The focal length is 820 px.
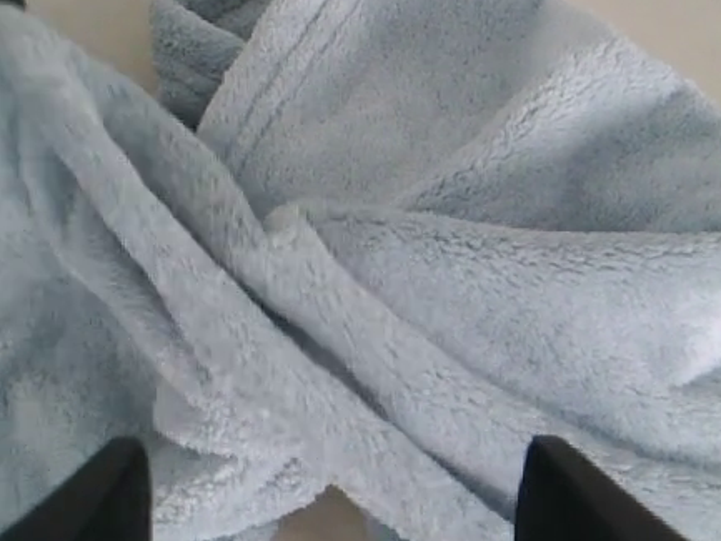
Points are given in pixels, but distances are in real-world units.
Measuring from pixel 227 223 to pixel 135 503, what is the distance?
0.11 m

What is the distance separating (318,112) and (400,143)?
0.03m

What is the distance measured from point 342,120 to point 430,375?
0.313ft

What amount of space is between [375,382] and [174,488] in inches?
3.00

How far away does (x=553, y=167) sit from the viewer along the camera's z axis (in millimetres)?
220

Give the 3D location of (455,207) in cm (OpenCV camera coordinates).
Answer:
(2.5, -1.7, 21.6)

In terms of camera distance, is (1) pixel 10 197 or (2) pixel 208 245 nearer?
(2) pixel 208 245

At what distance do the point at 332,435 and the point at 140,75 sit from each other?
0.18 meters

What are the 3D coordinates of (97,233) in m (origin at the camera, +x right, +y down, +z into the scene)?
(-0.076, -0.011, 0.235)

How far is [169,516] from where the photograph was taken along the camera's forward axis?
22.7cm

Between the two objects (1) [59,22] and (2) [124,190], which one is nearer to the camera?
(2) [124,190]

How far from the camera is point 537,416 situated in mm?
193

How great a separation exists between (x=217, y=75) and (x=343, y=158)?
0.06m

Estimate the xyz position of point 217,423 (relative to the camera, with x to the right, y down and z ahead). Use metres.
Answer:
(-0.036, 0.039, 0.208)

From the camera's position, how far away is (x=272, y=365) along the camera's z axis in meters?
0.20

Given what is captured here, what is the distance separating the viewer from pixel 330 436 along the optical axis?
191 millimetres

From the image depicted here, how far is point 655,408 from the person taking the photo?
195mm

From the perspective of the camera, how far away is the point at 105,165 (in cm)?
21.7

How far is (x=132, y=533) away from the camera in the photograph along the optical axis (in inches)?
4.23

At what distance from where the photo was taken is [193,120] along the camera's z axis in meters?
0.28

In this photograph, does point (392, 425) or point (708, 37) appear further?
point (708, 37)
